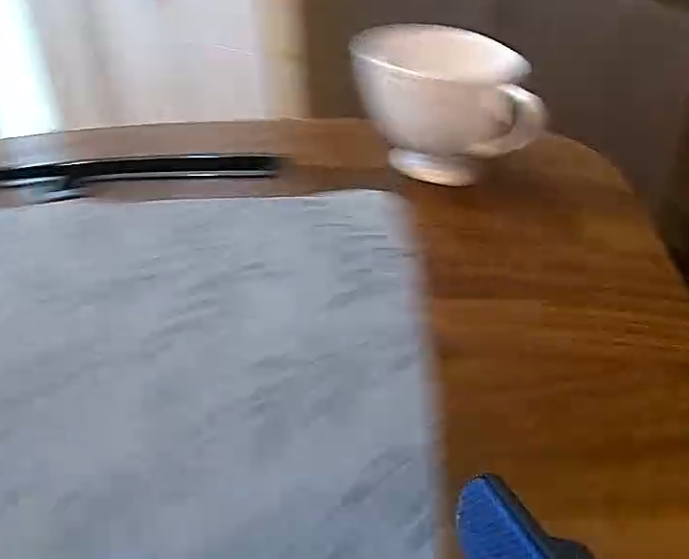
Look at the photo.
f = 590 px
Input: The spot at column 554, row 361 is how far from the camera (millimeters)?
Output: 241 mm
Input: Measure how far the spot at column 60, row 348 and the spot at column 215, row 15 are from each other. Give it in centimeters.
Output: 143.1 cm
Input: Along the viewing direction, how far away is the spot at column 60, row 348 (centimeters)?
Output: 23.8 cm
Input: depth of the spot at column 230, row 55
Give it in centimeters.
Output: 150.3 cm
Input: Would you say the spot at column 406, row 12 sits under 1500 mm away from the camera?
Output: yep
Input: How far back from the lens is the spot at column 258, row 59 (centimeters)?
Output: 145.3 cm
